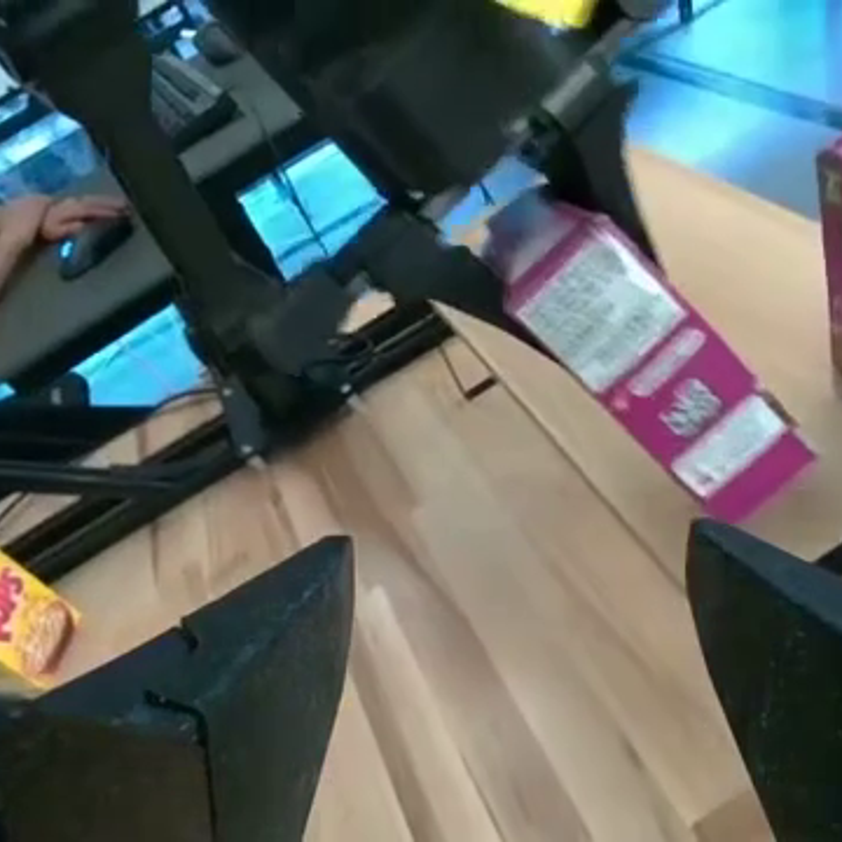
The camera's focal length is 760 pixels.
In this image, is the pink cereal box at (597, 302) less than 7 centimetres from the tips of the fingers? No.
